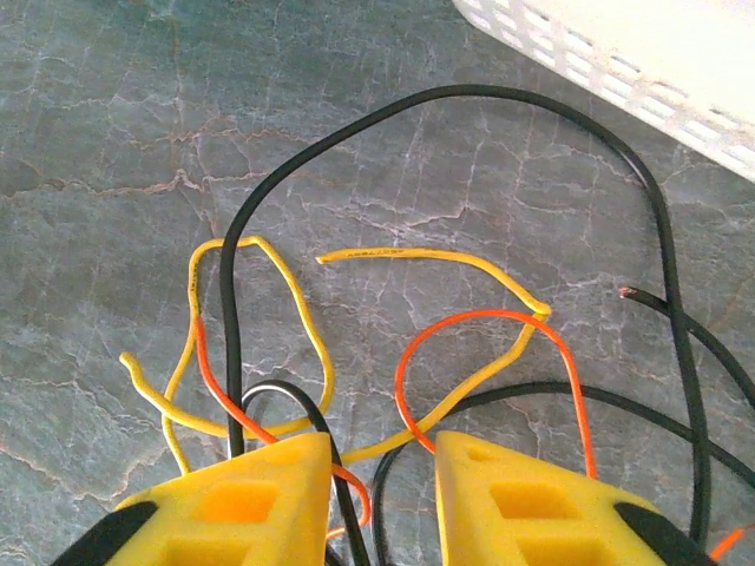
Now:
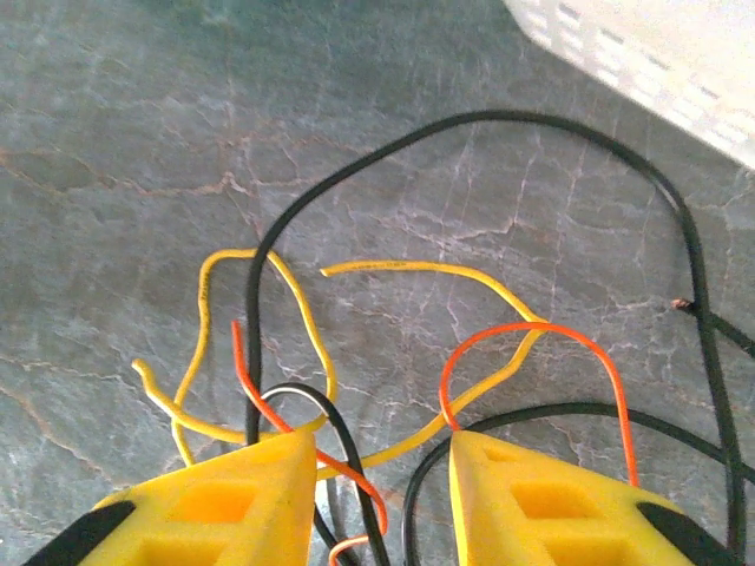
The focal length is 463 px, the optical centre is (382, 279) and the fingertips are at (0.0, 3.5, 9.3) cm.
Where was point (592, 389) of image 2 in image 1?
[547, 368]
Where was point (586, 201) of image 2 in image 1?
[534, 182]
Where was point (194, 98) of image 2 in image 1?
[142, 95]
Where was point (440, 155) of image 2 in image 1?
[391, 142]
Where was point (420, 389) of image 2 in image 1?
[379, 378]
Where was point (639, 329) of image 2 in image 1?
[590, 306]
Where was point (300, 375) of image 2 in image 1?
[261, 370]
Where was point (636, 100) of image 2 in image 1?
[573, 80]
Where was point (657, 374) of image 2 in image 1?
[608, 349]
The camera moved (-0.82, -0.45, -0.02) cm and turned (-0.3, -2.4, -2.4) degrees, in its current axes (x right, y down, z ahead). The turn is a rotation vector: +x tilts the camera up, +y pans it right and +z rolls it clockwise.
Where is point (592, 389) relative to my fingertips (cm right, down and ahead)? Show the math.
Match in image 1: (547, 368)
Lens distortion: small
With the camera's turn undone = (547, 368) rotated by (0.3, 2.4, 2.4) degrees = (565, 374)
Shift in x = 565 - 592 = -27 px
Pixels from centre = 565 - 382 = 183 px
Depth = (focal length * move right - pixels from centre * move ahead) / shift = (463 * (-0.82) - 183 * (-0.02)) / (-27) = (-379.66 - (-3.66)) / (-27) = -376 / (-27) = 13.9 cm
Right of the camera = (x - centre x) * depth / focal length = (592 - 382) * 13.9 / 463 = 6.3 cm
Down from the camera = (y - centre y) * depth / focal length = (389 - 279) * 13.9 / 463 = 3.3 cm
Offset = (right, down, depth) - fingertips = (6.3, 3.3, 13.9) - (0.0, 3.5, 9.3) = (6.3, -0.2, 4.6) cm
Between the fingers? no
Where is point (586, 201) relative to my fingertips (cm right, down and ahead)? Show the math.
Match in image 1: (534, 182)
Lens distortion: small
With the camera's turn undone = (534, 182) rotated by (0.3, 2.4, 2.4) degrees = (560, 185)
Shift in x = 560 - 586 = -26 px
Pixels from centre = 560 - 382 = 178 px
Depth = (focal length * move right - pixels from centre * move ahead) / shift = (463 * (-0.82) - 178 * (-0.02)) / (-26) = (-379.66 - (-3.56)) / (-26) = -376.1 / (-26) = 14.5 cm
Right of the camera = (x - centre x) * depth / focal length = (586 - 382) * 14.5 / 463 = 6.4 cm
Down from the camera = (y - centre y) * depth / focal length = (201 - 279) * 14.5 / 463 = -2.4 cm
Offset = (right, down, depth) - fingertips = (6.4, -2.4, 14.5) - (0.0, 3.5, 9.3) = (6.4, -5.9, 5.2) cm
Between the fingers? no
